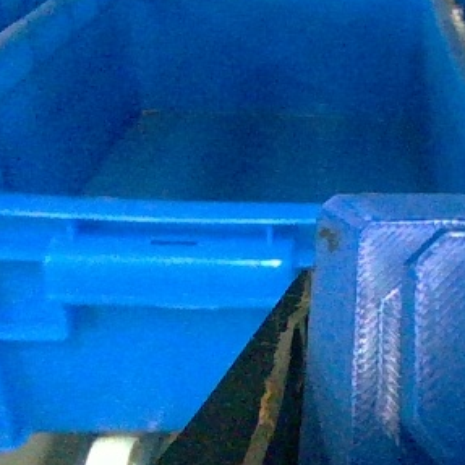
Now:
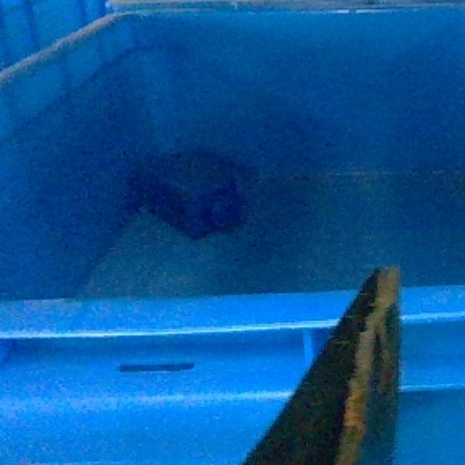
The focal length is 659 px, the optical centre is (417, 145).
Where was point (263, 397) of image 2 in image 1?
[239, 264]
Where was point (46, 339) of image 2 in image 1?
[107, 221]
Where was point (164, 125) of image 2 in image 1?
[145, 63]
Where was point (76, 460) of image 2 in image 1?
[123, 295]
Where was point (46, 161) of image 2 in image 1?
[55, 92]
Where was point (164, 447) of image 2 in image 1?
[177, 290]
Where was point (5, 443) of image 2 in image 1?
[81, 281]
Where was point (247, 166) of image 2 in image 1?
[215, 103]
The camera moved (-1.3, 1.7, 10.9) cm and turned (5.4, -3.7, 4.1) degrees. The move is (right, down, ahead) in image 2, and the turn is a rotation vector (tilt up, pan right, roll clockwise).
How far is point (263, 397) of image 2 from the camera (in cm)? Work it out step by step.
In image 1: (239, 264)
Lens distortion: small
Without the rotation = (239, 264) rotated by (-5.4, 3.7, -4.1) degrees = (292, 338)
Shift in y = 338 - 397 = -59 px
Pixels from centre = 338 - 145 = 193 px
Depth = (focal length * move down - pixels from centre * move ahead) / shift = (659 * 1.7 - 193 * 10.9) / (-59) = (1120.3 - 2103.7) / (-59) = -983.4 / (-59) = 16.7 cm
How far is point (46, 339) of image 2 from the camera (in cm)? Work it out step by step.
In image 1: (107, 221)
Lens distortion: small
Without the rotation = (107, 221) rotated by (-5.4, 3.7, -4.1) degrees = (161, 302)
Shift in x = 161 - 46 = 115 px
Pixels from centre = 161 - 417 = -256 px
Depth = (focal length * move right - pixels from centre * move ahead) / shift = (659 * (-1.3) - (-256) * 10.9) / 115 = (-856.7 - (-2790.4)) / 115 = 1933.7 / 115 = 16.8 cm
